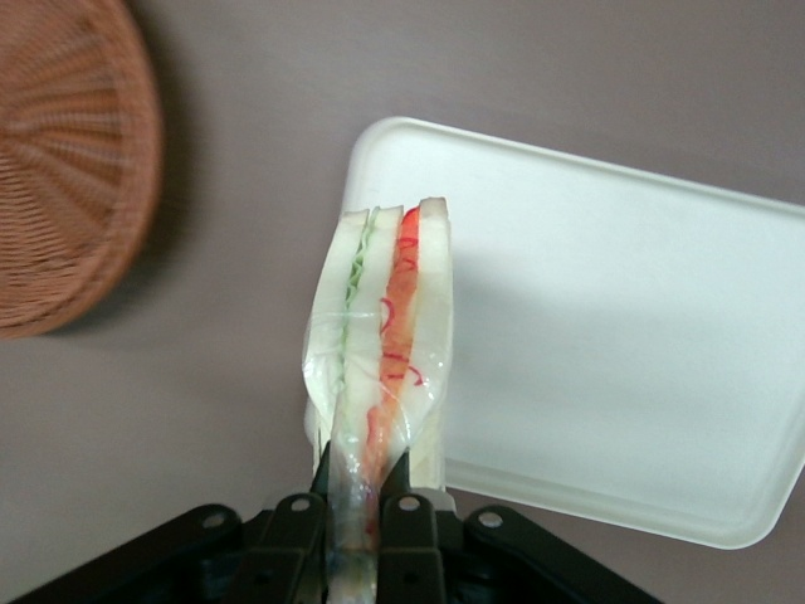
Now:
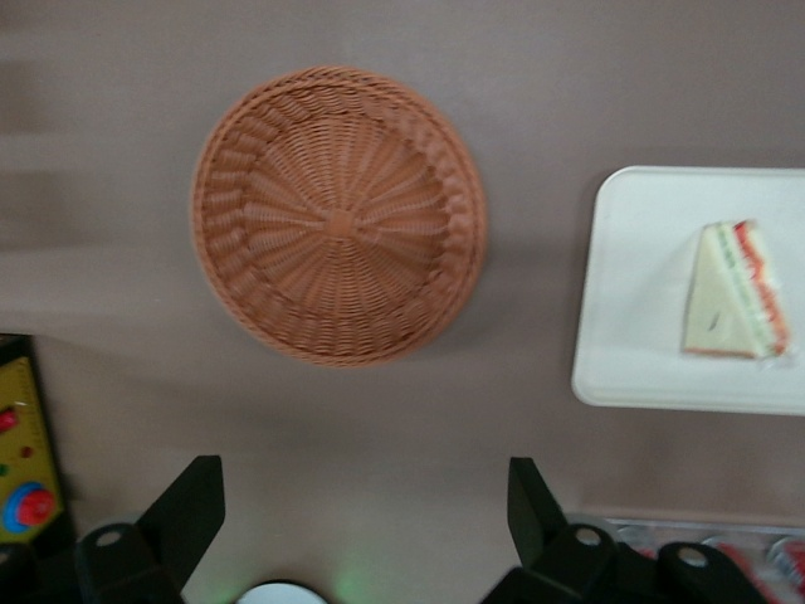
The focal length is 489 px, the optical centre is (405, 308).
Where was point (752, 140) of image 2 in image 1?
[578, 111]
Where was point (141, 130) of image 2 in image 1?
out of view
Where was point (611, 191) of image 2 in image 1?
[377, 149]
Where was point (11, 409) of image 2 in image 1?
out of view
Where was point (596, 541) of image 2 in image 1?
on the gripper
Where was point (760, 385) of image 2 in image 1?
[563, 469]
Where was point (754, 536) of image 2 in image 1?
out of view
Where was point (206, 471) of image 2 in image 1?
on the gripper
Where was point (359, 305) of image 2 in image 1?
[10, 250]
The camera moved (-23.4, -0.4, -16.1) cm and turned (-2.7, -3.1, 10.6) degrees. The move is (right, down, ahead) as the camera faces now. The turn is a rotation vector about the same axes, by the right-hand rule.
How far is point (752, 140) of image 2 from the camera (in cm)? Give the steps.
Same point in image 1: (578, 111)
Lens distortion: small
Without the rotation = (578, 111) rotated by (2.7, 3.1, -10.6) degrees = (569, 47)
Parallax in x = 569 - 752 = -183 px
Pixels from centre = 569 - 405 = 164 px
Depth = (focal length · move right - pixels from centre · move ahead) / parallax = (489 · (-23.4) - 164 · (-16.1)) / (-183) = (-11442.6 - (-2640.4)) / (-183) = -8802.2 / (-183) = 48.1 cm
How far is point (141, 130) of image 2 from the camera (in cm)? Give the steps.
Same point in image 1: out of view, so can't triangulate
Estimated depth ≈ 51.7 cm
